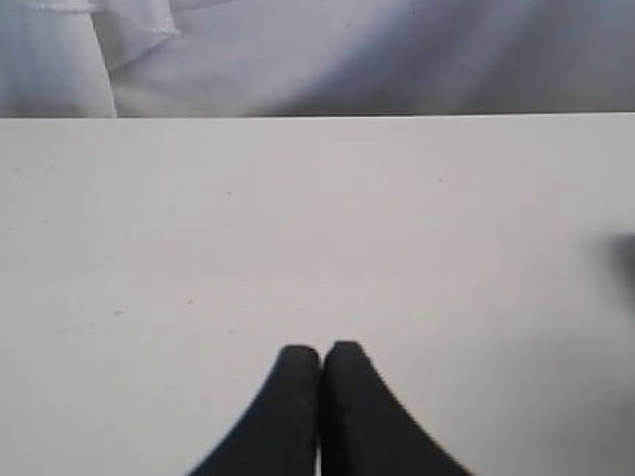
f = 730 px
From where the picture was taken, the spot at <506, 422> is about 35.4 cm away.
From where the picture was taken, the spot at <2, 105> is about 87.4 cm away.
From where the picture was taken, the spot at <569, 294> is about 43.7 cm away.
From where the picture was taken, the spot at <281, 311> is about 43.0 cm away.
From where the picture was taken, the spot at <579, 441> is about 34.3 cm away.
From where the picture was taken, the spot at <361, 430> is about 8.7 cm away.
